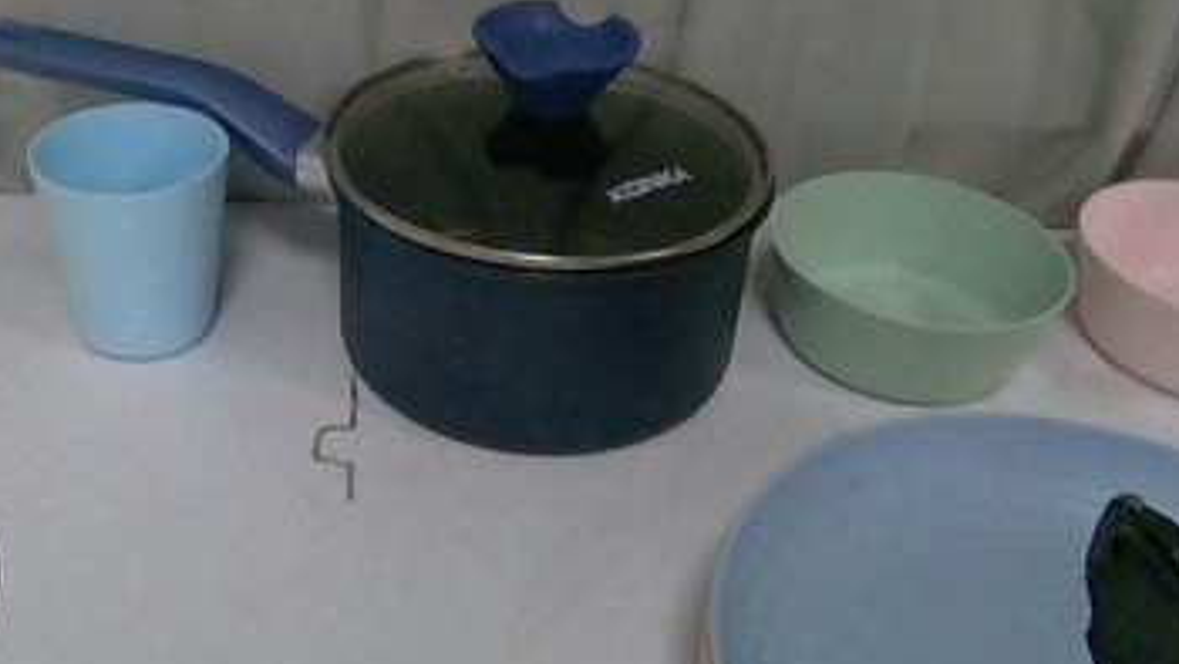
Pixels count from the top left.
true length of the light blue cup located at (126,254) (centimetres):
10.3
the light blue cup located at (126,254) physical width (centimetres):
6.4
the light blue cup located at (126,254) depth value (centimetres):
50.3
